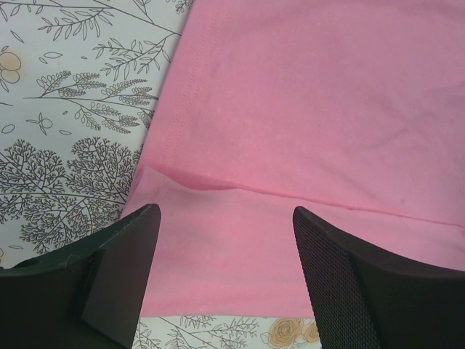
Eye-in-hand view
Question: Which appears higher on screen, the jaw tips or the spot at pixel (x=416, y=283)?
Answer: the jaw tips

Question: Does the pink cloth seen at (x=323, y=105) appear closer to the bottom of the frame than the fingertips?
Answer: no

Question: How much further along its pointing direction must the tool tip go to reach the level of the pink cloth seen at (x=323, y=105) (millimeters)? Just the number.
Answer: 116

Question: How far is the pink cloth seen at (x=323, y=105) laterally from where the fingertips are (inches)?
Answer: right: 3.2

